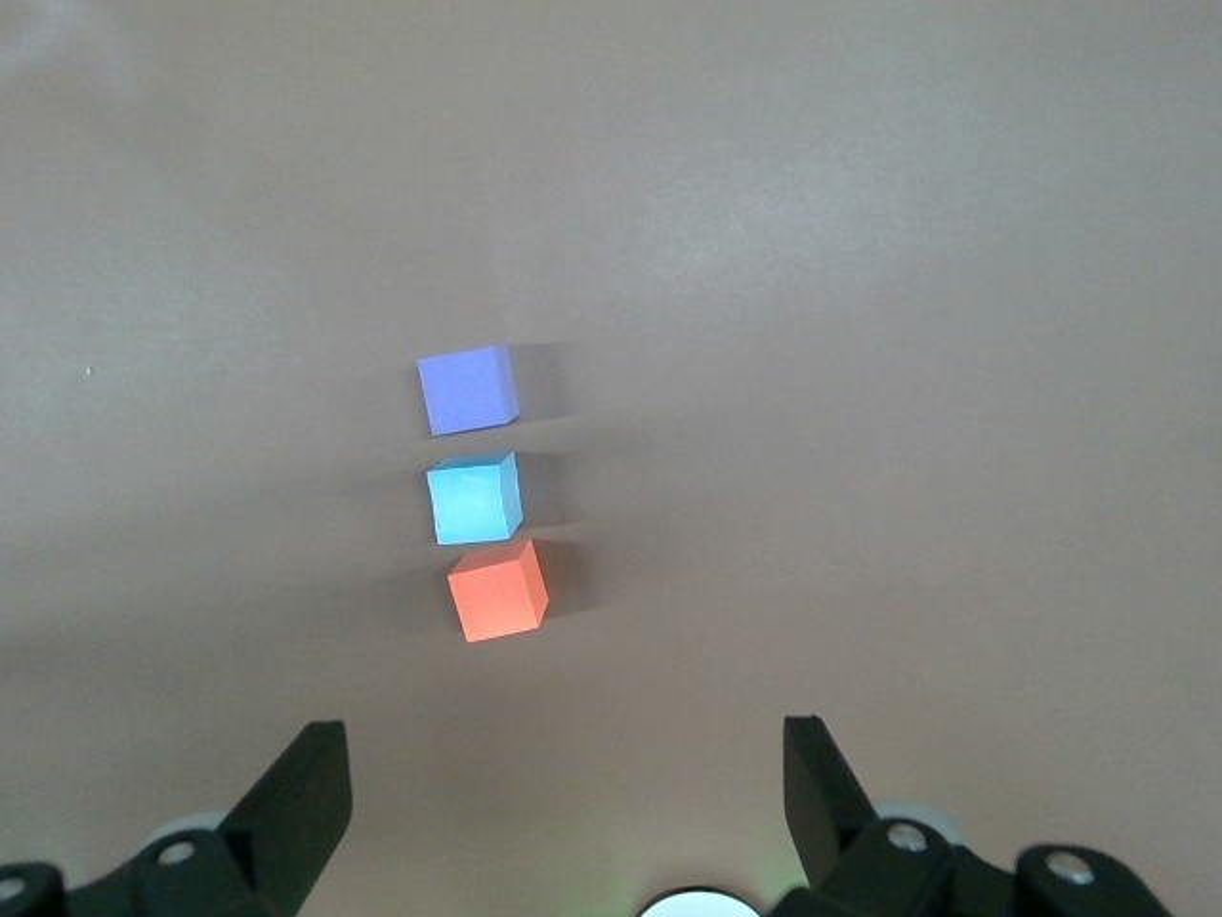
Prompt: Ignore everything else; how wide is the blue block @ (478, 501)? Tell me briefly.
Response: Roughly 6.8 cm.

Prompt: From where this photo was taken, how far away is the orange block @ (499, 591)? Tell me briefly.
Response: Its depth is about 59.9 cm.

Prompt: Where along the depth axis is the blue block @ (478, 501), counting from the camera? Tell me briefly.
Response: Close to 57.5 cm.

